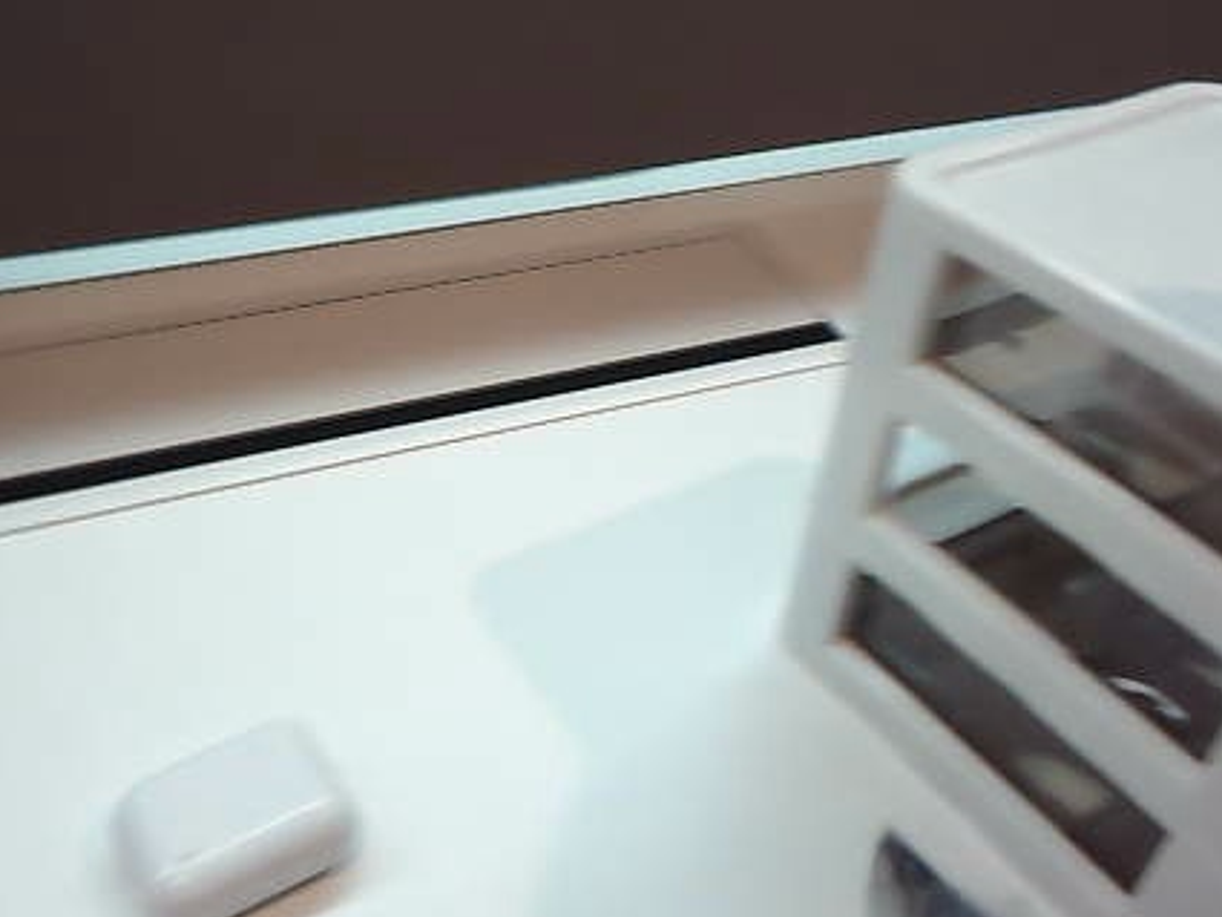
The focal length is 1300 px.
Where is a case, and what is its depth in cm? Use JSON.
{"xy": [237, 823], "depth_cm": 32.1}
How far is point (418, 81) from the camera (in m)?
0.548
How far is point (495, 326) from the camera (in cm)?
54.2
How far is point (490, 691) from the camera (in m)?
0.383
